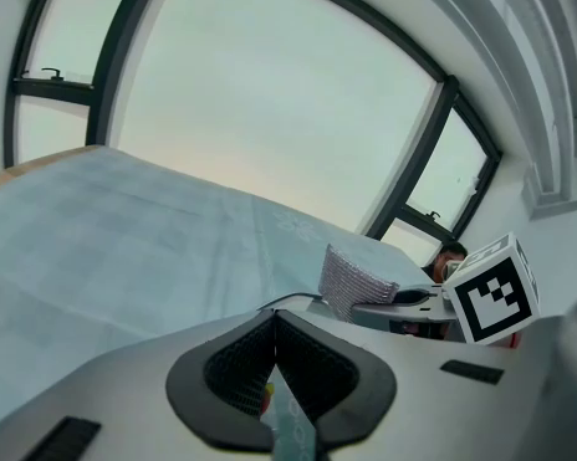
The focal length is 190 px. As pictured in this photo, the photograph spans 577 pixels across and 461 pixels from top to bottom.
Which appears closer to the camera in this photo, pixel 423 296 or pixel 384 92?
pixel 423 296

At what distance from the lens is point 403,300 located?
22.4 cm

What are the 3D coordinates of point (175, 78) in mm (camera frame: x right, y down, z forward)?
(-516, -706, 624)

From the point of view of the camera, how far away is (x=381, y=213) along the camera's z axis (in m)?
1.118

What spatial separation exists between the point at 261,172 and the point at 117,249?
804 mm

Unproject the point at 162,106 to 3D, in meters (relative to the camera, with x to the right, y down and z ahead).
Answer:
(-0.600, -0.594, 0.672)

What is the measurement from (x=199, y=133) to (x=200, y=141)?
0.037 metres

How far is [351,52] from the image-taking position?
69.3cm

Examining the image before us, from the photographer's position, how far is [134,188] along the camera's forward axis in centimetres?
34.8

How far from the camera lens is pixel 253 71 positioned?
68.1 centimetres

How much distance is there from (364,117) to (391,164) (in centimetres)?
33.5

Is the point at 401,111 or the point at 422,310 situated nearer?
the point at 422,310

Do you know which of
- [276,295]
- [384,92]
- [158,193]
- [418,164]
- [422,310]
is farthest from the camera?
[418,164]

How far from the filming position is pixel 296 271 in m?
0.367

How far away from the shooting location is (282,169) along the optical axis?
3.098ft

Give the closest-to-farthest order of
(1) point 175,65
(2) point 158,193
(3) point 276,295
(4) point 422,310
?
(4) point 422,310 → (3) point 276,295 → (2) point 158,193 → (1) point 175,65

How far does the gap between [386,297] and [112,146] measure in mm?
1268

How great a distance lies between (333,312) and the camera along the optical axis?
0.267m

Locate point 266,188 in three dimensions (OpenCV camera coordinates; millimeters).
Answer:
(-116, -227, 979)

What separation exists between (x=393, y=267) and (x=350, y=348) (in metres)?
0.665

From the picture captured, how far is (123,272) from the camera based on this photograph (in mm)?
187

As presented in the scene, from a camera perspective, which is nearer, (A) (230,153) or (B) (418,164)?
(A) (230,153)

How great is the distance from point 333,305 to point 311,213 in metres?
0.862
